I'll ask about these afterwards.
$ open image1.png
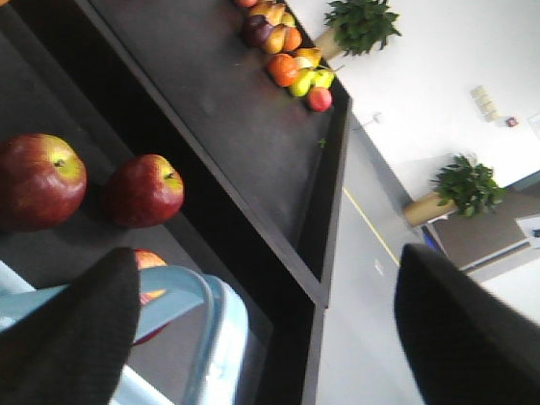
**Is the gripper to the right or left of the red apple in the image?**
right

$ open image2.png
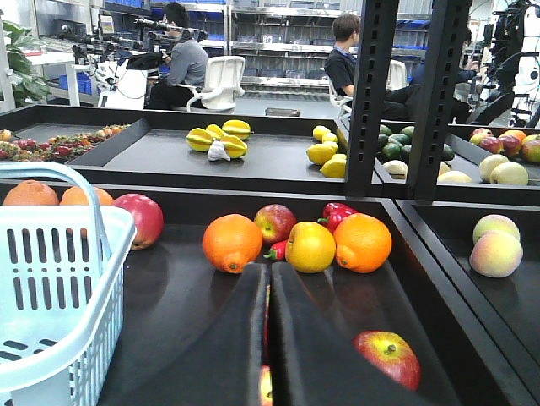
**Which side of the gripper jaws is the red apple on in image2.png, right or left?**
right

